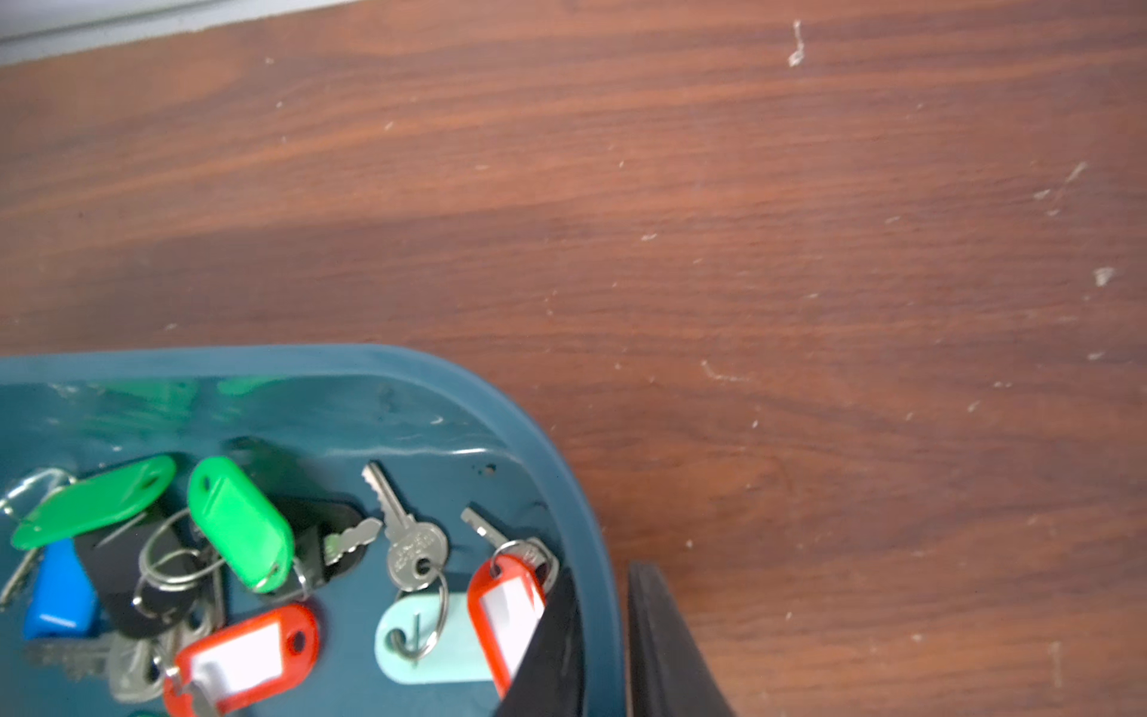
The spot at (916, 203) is 0 cm above the tabletop.
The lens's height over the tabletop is 14 cm.
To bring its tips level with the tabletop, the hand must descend 4 cm.
